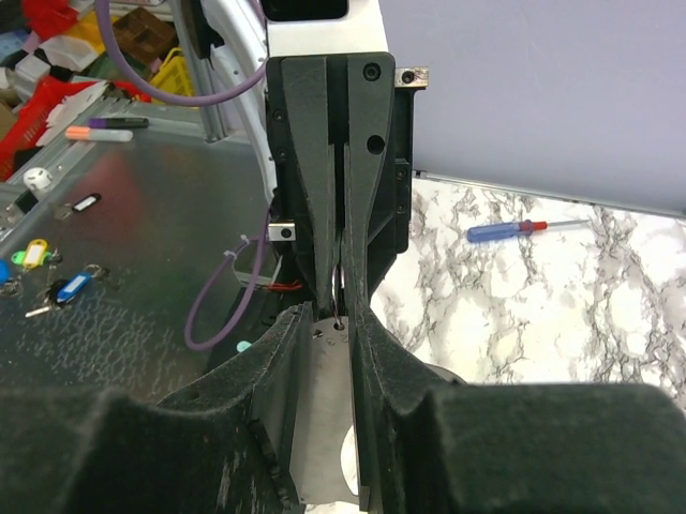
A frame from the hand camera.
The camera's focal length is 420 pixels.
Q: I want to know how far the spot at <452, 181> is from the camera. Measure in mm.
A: Approximately 710 millimeters.
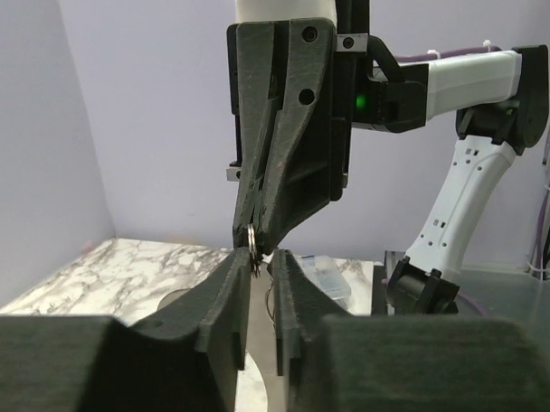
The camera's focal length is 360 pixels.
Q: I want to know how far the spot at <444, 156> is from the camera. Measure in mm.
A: Approximately 713 millimeters.
